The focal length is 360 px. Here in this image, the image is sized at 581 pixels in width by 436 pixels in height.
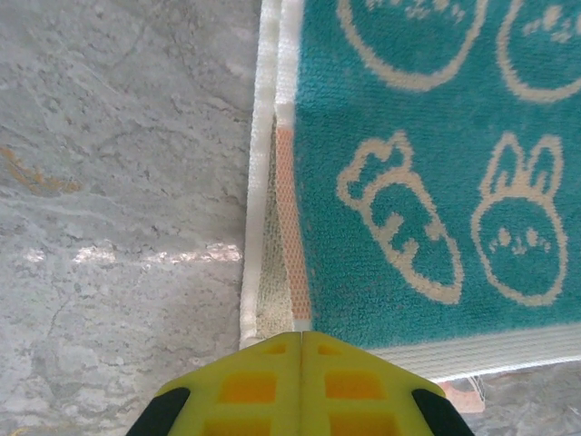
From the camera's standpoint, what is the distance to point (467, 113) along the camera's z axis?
0.418ft

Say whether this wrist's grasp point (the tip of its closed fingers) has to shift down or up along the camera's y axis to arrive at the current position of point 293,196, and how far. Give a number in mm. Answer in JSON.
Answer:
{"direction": "up", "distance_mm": 42}

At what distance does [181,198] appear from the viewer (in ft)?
0.375

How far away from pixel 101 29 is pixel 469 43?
0.115 metres

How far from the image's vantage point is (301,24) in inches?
4.17

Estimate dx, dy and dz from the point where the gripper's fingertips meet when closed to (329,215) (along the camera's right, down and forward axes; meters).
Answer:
(0.010, -0.036, 0.025)

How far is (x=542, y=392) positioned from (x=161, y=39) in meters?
0.278

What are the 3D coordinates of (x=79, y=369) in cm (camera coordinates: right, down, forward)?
(-7.6, 5.3, 12.4)

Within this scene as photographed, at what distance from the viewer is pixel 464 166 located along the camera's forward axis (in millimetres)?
131

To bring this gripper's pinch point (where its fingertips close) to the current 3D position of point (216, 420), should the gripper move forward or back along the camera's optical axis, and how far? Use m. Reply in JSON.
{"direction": "back", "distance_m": 0.034}

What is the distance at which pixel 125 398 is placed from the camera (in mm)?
134

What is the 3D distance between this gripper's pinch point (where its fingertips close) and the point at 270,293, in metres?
0.044

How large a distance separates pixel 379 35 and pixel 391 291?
0.271 feet

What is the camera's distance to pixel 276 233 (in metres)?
0.128

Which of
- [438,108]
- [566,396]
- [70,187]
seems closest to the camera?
[70,187]

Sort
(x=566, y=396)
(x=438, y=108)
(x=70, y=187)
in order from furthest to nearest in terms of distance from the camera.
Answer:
(x=566, y=396)
(x=438, y=108)
(x=70, y=187)

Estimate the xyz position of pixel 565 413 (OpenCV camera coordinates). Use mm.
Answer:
(183, 132, 239)

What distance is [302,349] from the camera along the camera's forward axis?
79mm

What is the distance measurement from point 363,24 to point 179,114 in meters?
0.063

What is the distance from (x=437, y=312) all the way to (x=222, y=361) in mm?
82

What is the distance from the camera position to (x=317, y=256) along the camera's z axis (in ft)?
0.379

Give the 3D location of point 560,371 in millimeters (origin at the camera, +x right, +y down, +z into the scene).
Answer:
(165, 95, 219)

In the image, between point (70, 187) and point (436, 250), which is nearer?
point (70, 187)

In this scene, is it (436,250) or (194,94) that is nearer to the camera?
(194,94)

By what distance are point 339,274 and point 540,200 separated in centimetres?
9.4

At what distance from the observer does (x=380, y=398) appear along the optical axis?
6.2 centimetres
